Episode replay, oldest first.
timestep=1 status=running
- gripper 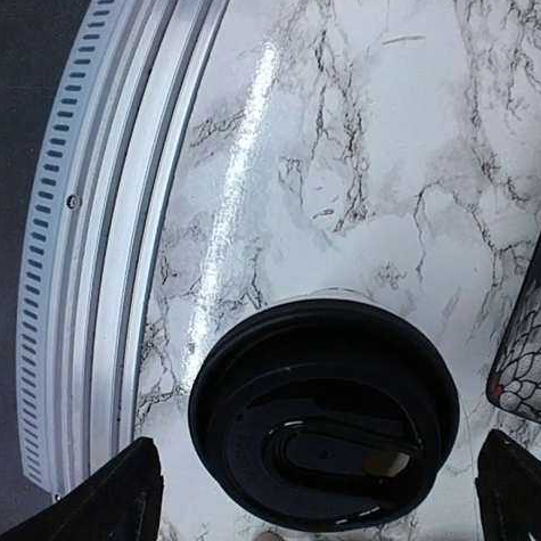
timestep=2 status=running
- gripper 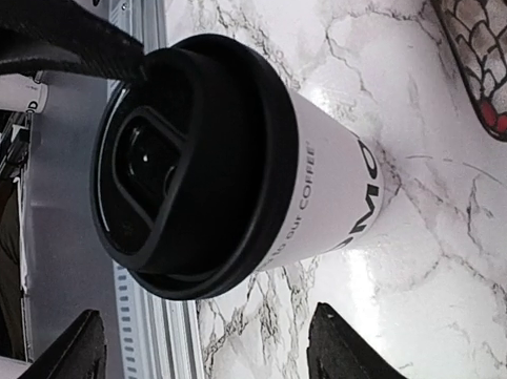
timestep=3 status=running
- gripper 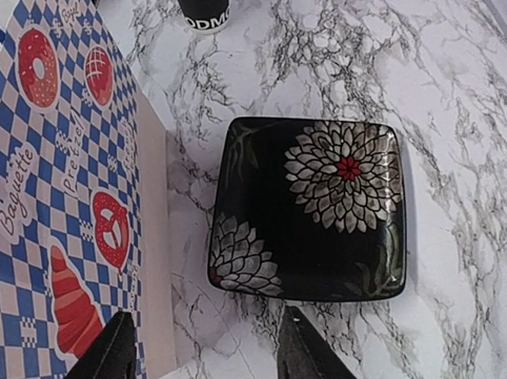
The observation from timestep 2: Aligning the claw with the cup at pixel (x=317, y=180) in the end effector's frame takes 3.3 cm right and 3.3 cm up.
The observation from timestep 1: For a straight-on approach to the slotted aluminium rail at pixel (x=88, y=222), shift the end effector 16.3 cm left and 0.7 cm up.
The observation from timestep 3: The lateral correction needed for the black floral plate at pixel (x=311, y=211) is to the right.
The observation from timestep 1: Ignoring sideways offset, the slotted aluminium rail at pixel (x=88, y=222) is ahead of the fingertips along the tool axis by 17.4 cm.
